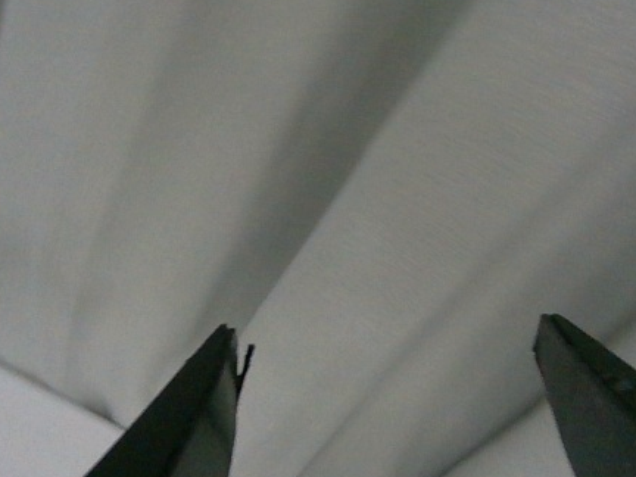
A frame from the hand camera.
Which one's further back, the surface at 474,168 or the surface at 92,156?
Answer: surface at 92,156
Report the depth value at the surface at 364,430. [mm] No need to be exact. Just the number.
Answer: 307
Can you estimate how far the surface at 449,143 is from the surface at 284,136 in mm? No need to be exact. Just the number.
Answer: 68
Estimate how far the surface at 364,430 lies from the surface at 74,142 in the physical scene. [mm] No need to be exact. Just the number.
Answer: 198
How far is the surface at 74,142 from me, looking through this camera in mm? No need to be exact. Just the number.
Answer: 232
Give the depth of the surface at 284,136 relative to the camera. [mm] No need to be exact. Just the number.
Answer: 218
